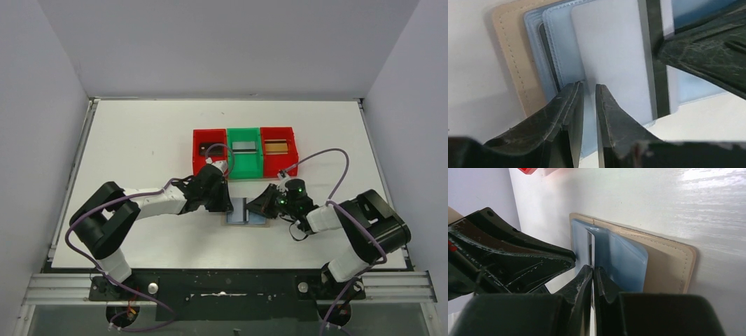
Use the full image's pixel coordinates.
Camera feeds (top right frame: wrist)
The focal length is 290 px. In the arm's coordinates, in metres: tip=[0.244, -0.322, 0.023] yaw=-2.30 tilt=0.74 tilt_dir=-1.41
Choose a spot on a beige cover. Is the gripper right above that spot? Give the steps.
Beige cover: at (508, 48)
Spot straight below the gripper: (574, 78)
Offset right in the image ≈ -0.035 m
Offset up in the image ≈ 0.025 m
Image right, in the arm's axes = (cos(yaw), sin(yaw)) = (cos(-2.30), sin(-2.30)) = (-0.666, -0.746)
Image up, in the arm's axes = (-sin(yaw), cos(yaw)) = (0.746, -0.666)
Move = offset right × image right + offset up × image up = -0.035 × (-0.666, -0.746) + 0.025 × (0.746, -0.666) = (0.042, 0.009) m
Goal = tip + move = (0.244, -0.322) + (0.042, 0.009) = (0.286, -0.313) m
Distance to move = √(0.042² + 0.009²) = 0.043 m
Lined up (within 0.02 m)? 0.043 ≥ 0.02, so no
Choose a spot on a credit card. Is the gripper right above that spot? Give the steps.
Credit card: at (610, 48)
Spot straight below the gripper: (574, 78)
Offset right in the image ≈ 0.017 m
Offset up in the image ≈ 0.018 m
Image right, in the arm's axes = (cos(yaw), sin(yaw)) = (cos(-2.30), sin(-2.30)) = (-0.666, -0.746)
Image up, in the arm's axes = (-sin(yaw), cos(yaw)) = (0.746, -0.666)
Move = offset right × image right + offset up × image up = 0.017 × (-0.666, -0.746) + 0.018 × (0.746, -0.666) = (0.002, -0.025) m
Goal = tip + move = (0.244, -0.322) + (0.002, -0.025) = (0.246, -0.347) m
Distance to move = √(0.002² + (-0.025)²) = 0.025 m
Lined up (within 0.02 m)? 0.025 ≥ 0.02, so no
